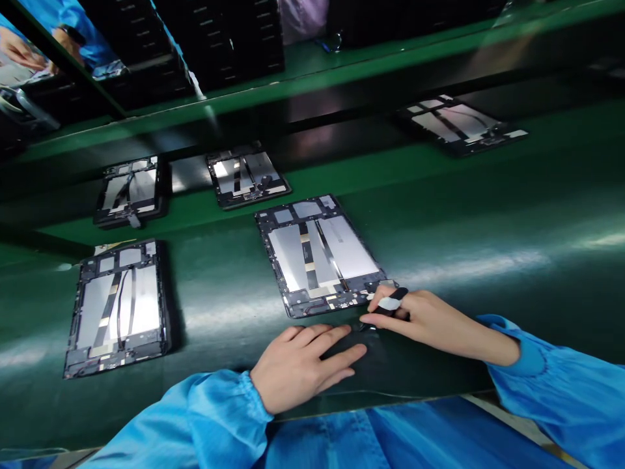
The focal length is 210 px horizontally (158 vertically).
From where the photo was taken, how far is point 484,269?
350mm

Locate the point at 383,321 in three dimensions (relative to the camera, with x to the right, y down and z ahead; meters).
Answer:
(0.080, 0.133, 0.256)

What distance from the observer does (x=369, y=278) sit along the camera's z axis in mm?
310

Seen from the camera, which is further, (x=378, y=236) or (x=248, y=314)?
(x=378, y=236)

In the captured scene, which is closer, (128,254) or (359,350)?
(359,350)

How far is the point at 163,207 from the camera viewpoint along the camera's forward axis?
1.324 ft

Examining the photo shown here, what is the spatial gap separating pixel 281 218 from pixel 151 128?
707mm

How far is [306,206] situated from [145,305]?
0.345m

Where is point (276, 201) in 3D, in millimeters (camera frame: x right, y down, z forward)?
(-75, -90, 425)

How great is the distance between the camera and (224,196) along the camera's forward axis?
1.373 feet

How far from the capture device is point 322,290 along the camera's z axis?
0.302 m

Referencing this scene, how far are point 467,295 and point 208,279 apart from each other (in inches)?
15.28

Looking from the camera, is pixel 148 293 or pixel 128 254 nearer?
pixel 148 293

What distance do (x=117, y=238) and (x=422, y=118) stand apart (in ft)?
2.530

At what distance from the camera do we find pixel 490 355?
0.770 feet

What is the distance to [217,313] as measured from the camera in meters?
0.303

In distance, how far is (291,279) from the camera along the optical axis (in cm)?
31.2

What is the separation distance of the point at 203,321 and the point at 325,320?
0.608 ft

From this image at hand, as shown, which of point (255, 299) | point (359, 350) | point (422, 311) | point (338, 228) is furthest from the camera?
point (338, 228)

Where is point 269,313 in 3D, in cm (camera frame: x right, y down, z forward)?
(-6.5, 15.9, 30.6)

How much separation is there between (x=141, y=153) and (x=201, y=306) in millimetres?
762

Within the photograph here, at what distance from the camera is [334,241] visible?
34.3cm

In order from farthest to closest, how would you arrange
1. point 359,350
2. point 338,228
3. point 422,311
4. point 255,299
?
point 338,228 > point 255,299 > point 359,350 > point 422,311
